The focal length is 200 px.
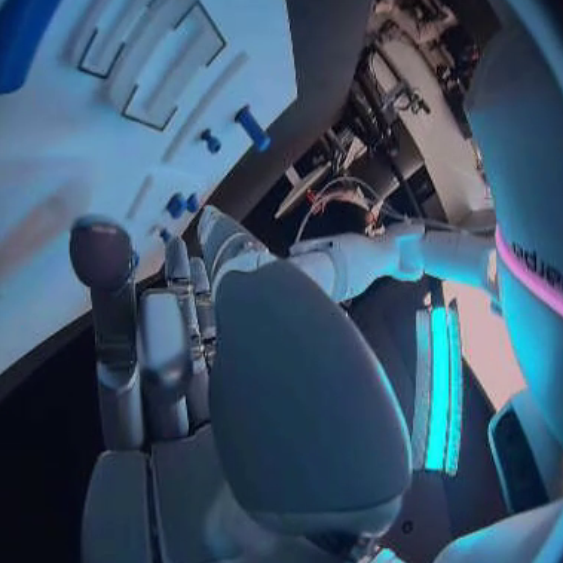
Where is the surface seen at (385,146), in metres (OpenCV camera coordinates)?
(0.340, -0.347, 0.554)

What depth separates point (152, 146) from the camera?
135mm

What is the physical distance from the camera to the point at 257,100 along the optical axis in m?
0.207

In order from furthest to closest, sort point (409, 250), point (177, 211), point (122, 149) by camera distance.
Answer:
1. point (409, 250)
2. point (177, 211)
3. point (122, 149)

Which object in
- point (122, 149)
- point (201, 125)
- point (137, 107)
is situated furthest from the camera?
point (201, 125)

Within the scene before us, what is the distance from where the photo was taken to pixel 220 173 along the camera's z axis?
29.4 cm

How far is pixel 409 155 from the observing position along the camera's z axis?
1.329 meters

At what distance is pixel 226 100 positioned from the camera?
16.3 cm

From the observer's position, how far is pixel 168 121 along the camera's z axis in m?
0.112

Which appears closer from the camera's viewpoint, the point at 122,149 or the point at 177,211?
the point at 122,149

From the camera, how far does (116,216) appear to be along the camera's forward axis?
0.154 m

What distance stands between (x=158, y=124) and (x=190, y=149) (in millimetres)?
80

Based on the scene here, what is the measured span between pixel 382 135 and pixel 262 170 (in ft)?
1.346

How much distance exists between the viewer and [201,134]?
0.571 feet

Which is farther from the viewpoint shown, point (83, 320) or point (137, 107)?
point (83, 320)

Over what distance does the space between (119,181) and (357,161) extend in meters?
1.634

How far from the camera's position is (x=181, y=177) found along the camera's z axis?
0.209 meters

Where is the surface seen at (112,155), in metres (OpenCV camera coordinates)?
(-0.122, -0.080, 0.104)

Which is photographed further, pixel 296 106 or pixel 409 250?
pixel 409 250

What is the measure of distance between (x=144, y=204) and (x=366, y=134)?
65.7cm

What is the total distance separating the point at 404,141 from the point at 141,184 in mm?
1837

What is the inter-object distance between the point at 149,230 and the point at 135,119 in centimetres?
17.7

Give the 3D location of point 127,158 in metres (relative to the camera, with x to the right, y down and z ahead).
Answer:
(-0.121, -0.084, 0.119)
